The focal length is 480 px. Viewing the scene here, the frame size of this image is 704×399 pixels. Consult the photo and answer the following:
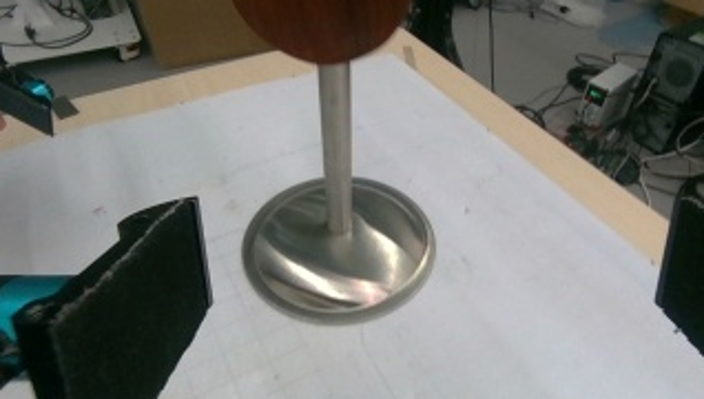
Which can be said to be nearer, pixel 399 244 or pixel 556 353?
pixel 556 353

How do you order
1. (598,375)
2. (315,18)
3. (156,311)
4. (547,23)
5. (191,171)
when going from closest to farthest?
(156,311) < (315,18) < (598,375) < (191,171) < (547,23)

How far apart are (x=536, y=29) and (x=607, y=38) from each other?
1.012 feet

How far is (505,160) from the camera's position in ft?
1.476

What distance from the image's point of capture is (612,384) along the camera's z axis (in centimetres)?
28.9

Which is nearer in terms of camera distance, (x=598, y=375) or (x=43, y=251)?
(x=598, y=375)

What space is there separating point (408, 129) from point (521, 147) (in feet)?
0.387

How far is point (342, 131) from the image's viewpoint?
0.973 feet

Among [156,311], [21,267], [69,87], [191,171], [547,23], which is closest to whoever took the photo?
[156,311]

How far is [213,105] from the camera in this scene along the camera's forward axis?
1.713 feet

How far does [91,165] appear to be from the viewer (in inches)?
17.72

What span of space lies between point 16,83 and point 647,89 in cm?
158.2

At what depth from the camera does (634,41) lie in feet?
6.708

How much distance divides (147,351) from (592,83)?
1671mm

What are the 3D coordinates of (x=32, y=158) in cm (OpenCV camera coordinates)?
(-29.3, -3.8, 45.8)

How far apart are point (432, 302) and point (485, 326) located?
0.130 feet

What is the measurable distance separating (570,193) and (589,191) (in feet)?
0.066

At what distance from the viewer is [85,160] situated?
0.456m

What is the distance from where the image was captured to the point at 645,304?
33.0 centimetres

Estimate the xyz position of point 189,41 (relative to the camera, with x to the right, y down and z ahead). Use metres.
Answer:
(-0.597, -0.586, 1.809)

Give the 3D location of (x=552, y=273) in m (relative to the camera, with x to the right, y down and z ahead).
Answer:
(0.151, 0.056, 0.352)

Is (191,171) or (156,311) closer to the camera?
(156,311)

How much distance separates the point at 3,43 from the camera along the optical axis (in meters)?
1.774
